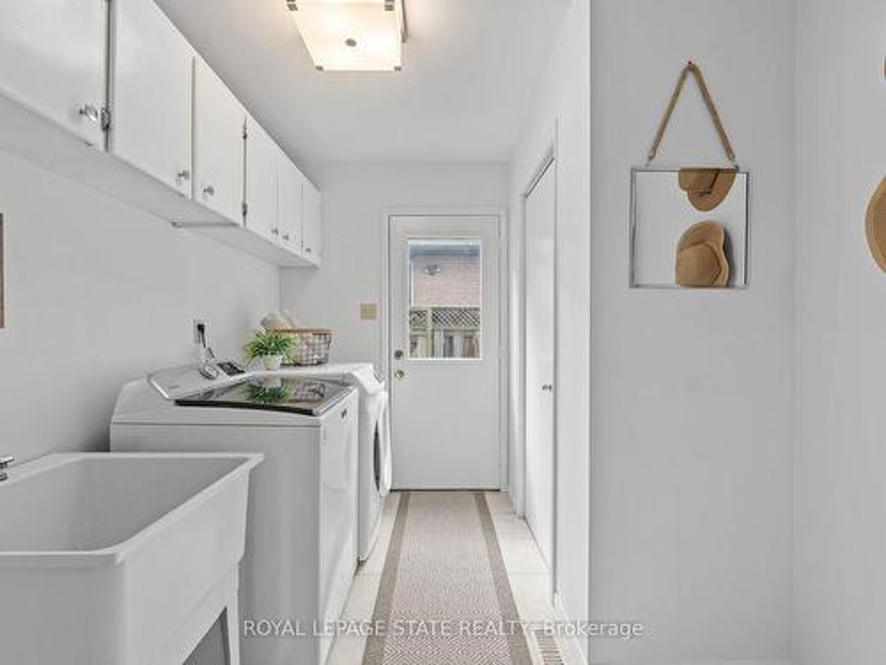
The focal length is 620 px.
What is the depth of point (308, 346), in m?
3.545
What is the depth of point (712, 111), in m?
1.957
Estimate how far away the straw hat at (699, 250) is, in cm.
197.2
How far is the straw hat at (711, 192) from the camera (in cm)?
197.2
